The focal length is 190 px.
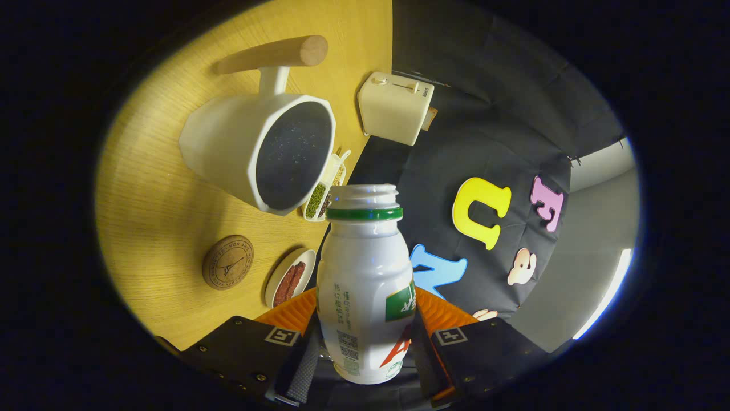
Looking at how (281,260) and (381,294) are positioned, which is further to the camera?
(281,260)

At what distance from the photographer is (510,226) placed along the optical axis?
691 mm

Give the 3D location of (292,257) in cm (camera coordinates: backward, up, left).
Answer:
(-35.8, -10.5, 15.8)

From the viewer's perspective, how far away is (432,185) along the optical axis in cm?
71.6

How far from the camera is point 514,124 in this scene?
0.688 m

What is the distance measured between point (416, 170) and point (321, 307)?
2.340 ft

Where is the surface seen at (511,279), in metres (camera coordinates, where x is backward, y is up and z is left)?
(-0.679, -0.387, -0.722)

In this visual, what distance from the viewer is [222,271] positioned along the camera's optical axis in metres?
0.177

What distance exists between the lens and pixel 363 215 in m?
0.083

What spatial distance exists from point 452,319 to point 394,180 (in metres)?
0.679

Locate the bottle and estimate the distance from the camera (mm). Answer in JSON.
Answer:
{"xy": [365, 279], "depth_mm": 80}

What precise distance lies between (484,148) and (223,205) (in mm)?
951

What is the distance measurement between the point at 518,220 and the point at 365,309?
94.2 centimetres

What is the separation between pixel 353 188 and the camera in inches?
3.35

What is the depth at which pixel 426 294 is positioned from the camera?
0.117 m

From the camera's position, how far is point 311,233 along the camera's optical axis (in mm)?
480

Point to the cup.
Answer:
(259,152)

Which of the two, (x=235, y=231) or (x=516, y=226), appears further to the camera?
(x=516, y=226)

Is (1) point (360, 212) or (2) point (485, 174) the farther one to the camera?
(2) point (485, 174)
